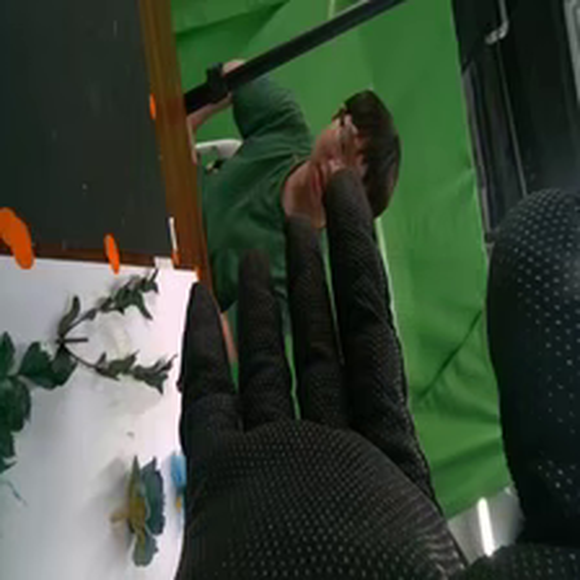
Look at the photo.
| the leafy stem at [110, 363] compared to the spot at [27, 519], nearer | The spot at [27, 519] |
| sensor-to-blue flower at [146, 511] distance | 21.0cm |
| depth reading for the spot at [45, 45] | 21.5cm |
| the spot at [407, 47] depth beyond the spot at [84, 164] | 112.3cm |
| the spot at [472, 379] depth | 129.5cm |
